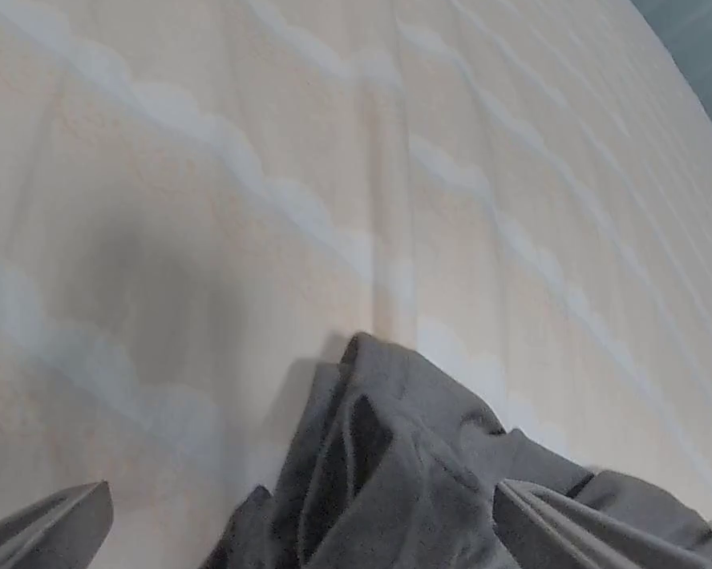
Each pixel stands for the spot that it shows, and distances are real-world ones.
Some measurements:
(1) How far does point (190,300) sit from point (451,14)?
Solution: 24.7 cm
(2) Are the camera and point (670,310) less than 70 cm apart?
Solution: yes
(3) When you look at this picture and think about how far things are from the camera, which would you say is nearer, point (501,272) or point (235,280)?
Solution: point (235,280)
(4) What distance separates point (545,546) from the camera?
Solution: 7.1 cm
